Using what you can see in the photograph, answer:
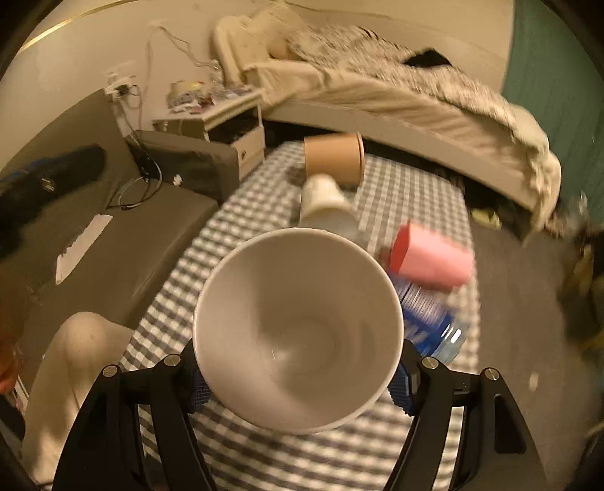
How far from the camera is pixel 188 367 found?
0.072 m

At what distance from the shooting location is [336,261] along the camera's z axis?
0.091 m

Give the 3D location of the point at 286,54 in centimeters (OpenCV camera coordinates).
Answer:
(-10.0, -129.4, 110.1)

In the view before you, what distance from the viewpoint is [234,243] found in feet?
0.976

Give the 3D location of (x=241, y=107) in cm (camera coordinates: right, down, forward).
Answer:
(-29.0, -70.3, 93.2)

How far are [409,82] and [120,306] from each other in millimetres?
1435

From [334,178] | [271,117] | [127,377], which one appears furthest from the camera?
[271,117]

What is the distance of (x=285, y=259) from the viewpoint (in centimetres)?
9.6

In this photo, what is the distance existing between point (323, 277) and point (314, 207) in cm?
15.8

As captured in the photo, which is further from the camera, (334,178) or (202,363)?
(334,178)

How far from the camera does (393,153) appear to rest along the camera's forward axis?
4.261 ft

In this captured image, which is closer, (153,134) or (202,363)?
(202,363)

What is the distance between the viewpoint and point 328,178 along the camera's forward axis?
30.3 cm

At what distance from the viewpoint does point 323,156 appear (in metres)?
0.323

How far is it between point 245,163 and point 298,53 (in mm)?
803

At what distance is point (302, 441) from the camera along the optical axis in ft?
0.530

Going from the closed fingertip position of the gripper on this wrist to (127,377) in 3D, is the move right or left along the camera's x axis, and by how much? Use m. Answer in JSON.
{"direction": "left", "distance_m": 0.069}

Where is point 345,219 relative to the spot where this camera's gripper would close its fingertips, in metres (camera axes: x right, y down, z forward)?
(0.044, -0.072, 0.106)

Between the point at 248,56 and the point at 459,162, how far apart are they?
135.9 cm

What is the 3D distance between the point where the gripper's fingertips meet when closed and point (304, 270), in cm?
4.0

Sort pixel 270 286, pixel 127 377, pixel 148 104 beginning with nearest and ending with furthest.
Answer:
pixel 127 377, pixel 270 286, pixel 148 104

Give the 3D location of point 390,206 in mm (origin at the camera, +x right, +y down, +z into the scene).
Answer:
(143, -76, 349)

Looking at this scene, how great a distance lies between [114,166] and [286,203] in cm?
81.2

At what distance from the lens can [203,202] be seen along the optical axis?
26.06 inches

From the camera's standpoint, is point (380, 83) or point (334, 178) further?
point (380, 83)

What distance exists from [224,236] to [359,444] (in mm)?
295

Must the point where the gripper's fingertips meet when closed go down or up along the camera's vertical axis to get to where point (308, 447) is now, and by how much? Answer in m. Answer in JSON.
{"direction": "down", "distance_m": 0.140}
